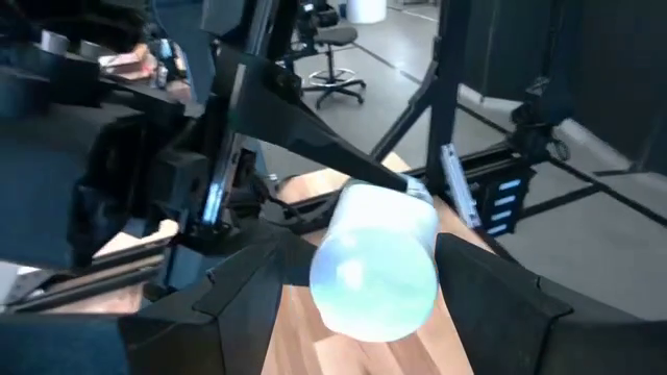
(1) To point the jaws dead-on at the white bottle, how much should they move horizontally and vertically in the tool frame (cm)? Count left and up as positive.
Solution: (-0.3, -1.2)
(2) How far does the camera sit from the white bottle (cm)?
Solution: 11.3
